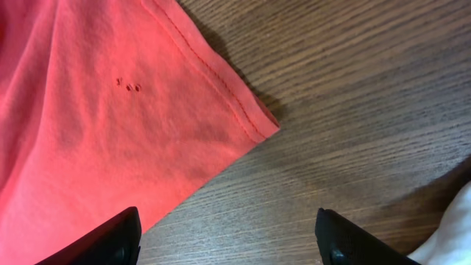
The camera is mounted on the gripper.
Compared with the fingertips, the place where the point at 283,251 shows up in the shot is lower.
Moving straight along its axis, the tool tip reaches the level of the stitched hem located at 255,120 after 4.9 cm.
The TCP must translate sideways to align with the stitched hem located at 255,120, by 1.2 cm to the right.
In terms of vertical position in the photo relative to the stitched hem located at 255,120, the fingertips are further down.
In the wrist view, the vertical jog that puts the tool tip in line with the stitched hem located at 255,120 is 2.3 cm up.
